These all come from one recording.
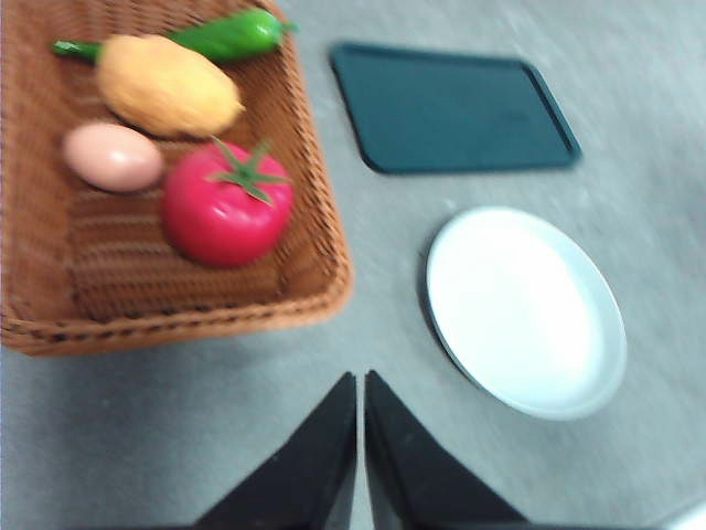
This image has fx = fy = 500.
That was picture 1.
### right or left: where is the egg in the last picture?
left

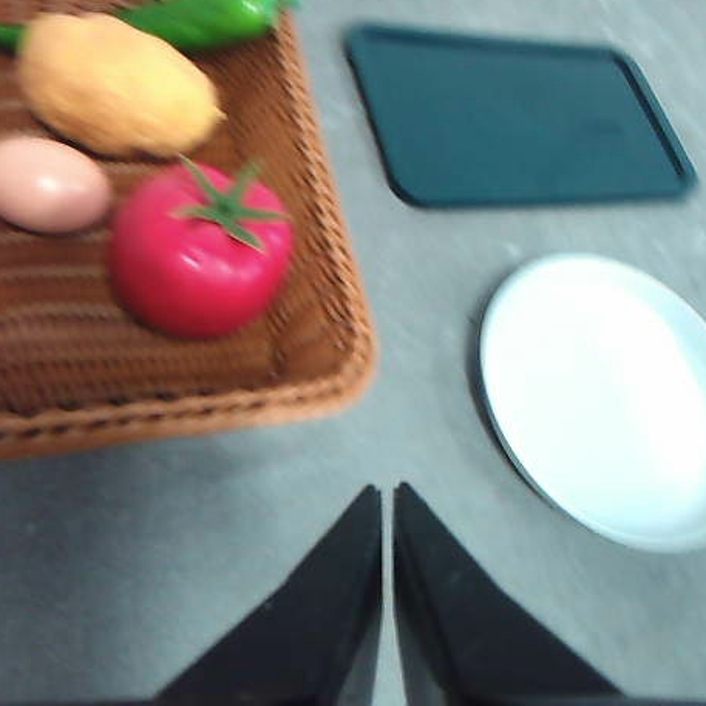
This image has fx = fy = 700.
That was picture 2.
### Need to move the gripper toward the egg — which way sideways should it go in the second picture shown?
left

